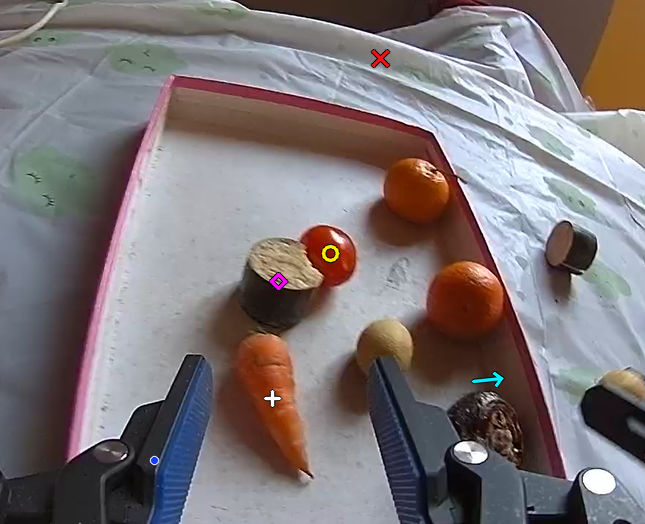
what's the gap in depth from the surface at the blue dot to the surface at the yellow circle About 5.3 inches.
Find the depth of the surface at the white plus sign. About 6.3 inches.
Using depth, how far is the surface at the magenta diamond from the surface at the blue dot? About 4.5 inches.
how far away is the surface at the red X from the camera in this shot About 16.4 inches.
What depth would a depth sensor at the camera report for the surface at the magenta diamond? About 7.2 inches.
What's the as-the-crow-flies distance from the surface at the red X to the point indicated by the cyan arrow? About 13.2 inches.
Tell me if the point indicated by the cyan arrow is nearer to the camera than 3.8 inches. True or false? False.
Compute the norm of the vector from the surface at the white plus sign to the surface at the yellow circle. About 3.0 inches.
